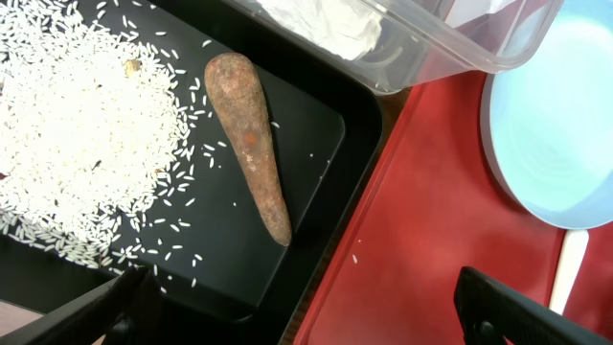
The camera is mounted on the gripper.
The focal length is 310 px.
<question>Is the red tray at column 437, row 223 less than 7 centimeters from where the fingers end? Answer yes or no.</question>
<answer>no</answer>
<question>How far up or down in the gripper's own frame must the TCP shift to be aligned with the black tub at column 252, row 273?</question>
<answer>8.4 centimeters down</answer>
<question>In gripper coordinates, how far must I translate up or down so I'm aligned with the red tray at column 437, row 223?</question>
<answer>7.1 centimeters down</answer>
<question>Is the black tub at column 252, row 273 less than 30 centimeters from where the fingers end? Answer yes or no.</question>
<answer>yes</answer>
